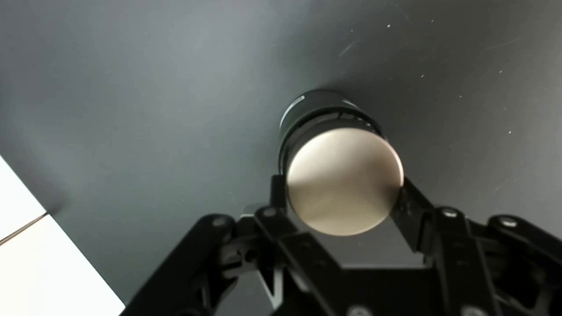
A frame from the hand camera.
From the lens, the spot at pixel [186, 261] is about 9.4 centimeters away.
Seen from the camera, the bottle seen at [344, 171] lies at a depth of 14.9 centimeters.
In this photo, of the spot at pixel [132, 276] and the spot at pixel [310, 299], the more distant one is the spot at pixel [132, 276].
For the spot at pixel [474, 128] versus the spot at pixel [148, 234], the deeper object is the spot at pixel [148, 234].
